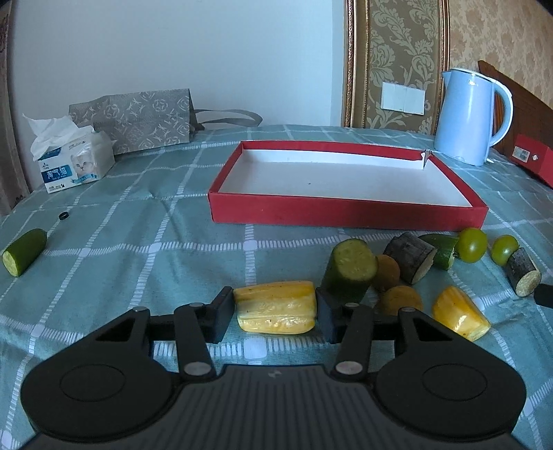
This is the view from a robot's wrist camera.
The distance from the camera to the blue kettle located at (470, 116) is 43.7 cm.
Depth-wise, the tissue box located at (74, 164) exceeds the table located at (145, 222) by 7.7 cm.
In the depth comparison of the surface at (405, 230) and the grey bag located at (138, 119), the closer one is the surface at (405, 230).
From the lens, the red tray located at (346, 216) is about 24.1 cm away.
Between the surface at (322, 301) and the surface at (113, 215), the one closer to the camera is the surface at (322, 301).
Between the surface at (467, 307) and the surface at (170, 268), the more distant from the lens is the surface at (170, 268).
